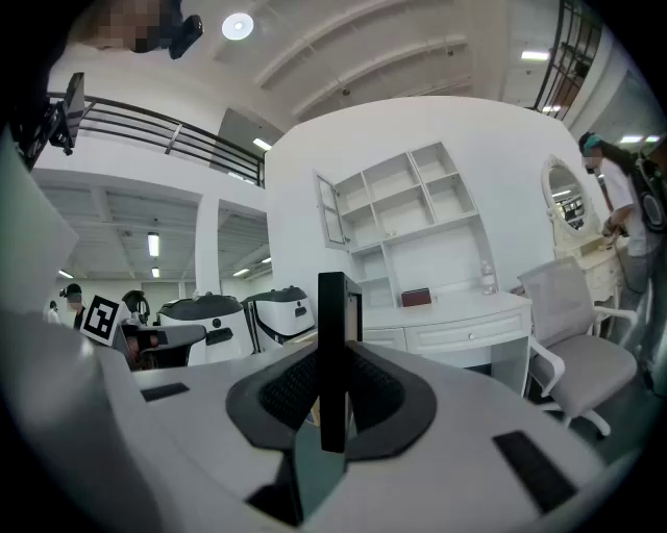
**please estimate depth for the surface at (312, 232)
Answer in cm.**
The depth is 182.2 cm.

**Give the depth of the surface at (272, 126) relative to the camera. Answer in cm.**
About 228.2 cm.

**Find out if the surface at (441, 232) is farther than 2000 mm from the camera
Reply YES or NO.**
NO

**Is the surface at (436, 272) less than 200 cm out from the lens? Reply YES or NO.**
YES

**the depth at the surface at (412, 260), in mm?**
Depth: 1239 mm.

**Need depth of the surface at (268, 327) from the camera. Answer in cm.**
It's about 124.5 cm away.

